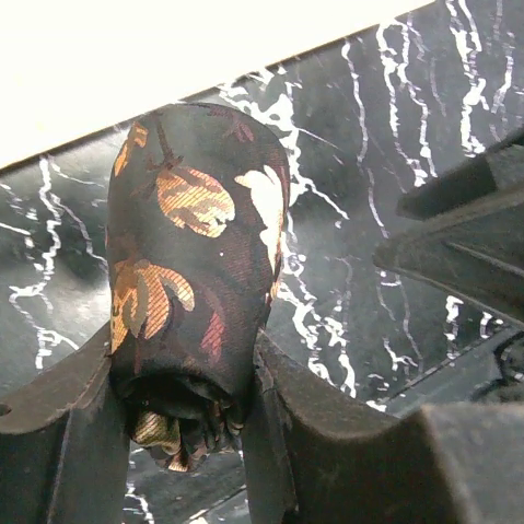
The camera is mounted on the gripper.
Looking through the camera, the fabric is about 11.9 cm away.
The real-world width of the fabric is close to 4.3 cm.
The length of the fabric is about 10.1 cm.
